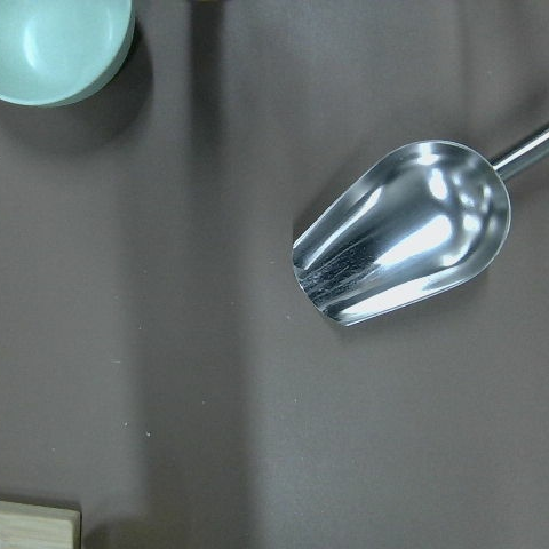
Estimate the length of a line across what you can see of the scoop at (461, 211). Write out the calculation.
Real span ≈ 9.0 cm
Opposite edges: (433, 141), (484, 269)
Span in pixels = √((484 - 433)² + (269 - 141)²) = 138 px
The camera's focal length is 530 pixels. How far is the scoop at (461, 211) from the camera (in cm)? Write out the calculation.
Distance = focal length × real span / span in pixels = 530 × 9.0 / 138 = 34.6 cm
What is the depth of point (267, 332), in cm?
39.9
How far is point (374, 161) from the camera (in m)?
0.385
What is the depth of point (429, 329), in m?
0.384
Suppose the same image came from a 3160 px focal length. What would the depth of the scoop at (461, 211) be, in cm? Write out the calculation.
Distance = focal length × real span / span in pixels = 3160 × 9.0 / 138 = 206.1 cm
